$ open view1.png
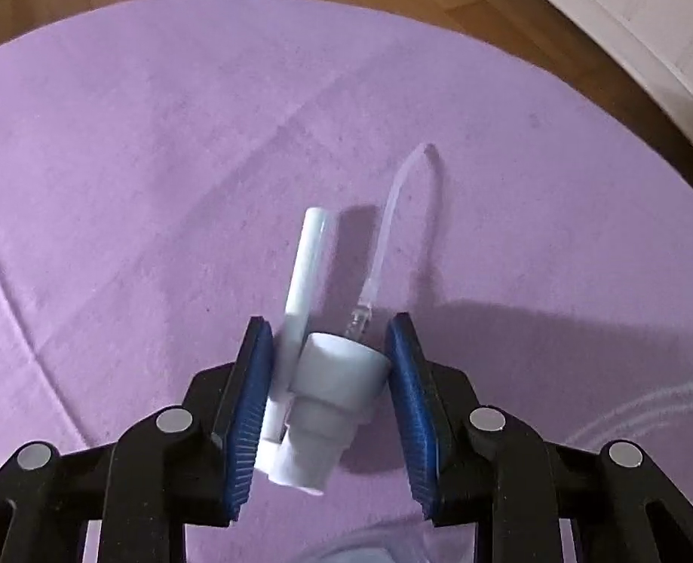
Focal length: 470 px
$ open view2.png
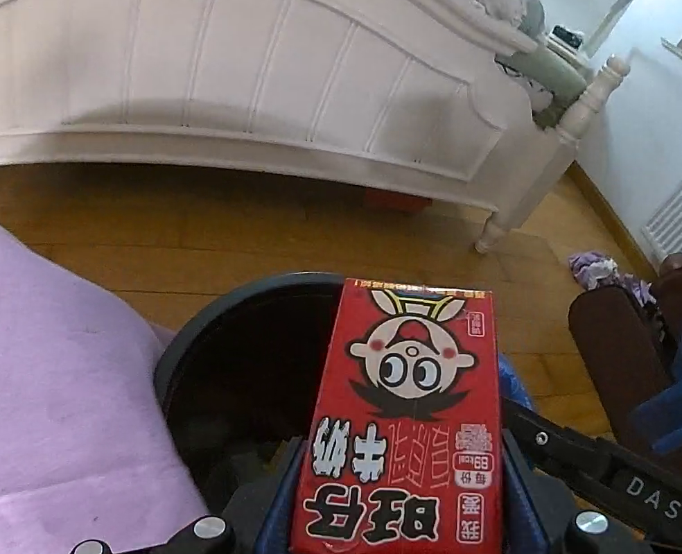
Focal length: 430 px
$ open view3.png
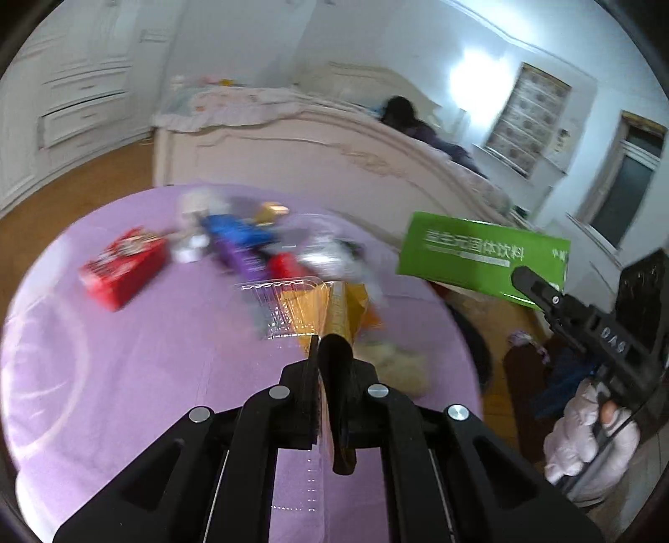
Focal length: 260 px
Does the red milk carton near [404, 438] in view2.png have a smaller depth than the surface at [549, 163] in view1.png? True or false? True.
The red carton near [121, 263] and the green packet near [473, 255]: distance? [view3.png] 297 mm.
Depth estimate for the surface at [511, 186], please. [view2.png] 1089 mm.
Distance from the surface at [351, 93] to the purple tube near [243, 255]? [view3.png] 2959 mm.
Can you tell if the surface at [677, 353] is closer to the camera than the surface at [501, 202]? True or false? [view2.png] True.
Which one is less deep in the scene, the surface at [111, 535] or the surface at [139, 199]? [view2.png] The surface at [111, 535].
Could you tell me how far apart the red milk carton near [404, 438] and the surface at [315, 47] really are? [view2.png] 799 mm.
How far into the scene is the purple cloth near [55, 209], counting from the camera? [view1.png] 139 mm.
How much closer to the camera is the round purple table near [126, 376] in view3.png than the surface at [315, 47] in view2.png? 583 mm.
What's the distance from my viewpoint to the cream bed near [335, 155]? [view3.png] 935 mm.
